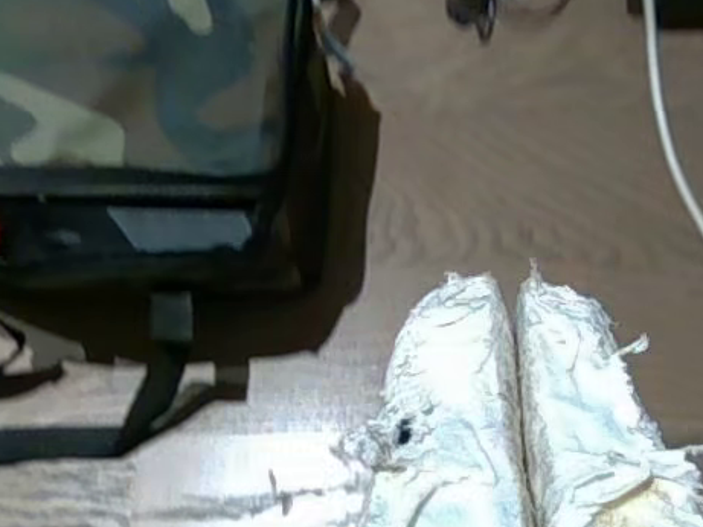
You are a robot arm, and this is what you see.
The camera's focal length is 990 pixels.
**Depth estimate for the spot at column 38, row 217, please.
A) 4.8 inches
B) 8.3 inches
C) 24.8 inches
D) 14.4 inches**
C)

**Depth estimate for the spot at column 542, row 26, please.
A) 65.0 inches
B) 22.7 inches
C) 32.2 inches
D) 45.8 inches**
C)

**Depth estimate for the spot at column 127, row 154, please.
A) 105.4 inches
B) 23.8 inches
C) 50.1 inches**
B)

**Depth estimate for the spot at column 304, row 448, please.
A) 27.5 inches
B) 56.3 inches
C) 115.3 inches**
A)

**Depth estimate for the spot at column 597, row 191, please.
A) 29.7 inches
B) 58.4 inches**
A)

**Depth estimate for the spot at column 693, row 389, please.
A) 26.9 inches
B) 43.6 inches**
A)

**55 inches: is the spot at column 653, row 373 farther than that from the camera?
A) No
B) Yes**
A)

